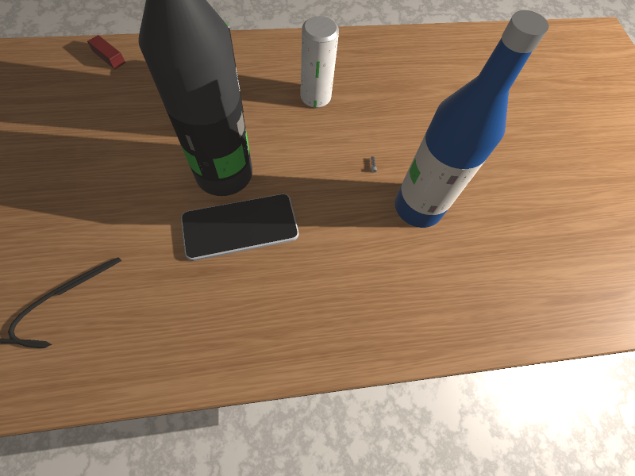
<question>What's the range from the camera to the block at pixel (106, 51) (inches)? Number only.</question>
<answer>25.5</answer>
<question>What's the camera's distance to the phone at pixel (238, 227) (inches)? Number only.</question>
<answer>21.3</answer>
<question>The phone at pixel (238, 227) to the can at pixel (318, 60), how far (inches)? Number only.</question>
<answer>10.7</answer>
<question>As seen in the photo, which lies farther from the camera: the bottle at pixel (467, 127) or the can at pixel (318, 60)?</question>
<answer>can</answer>
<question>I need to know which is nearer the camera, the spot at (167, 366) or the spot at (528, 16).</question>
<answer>spot at (528, 16)</answer>
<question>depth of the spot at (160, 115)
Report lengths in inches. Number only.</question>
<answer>24.7</answer>
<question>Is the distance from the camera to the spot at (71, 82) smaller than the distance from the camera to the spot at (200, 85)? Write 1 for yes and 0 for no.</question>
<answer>0</answer>
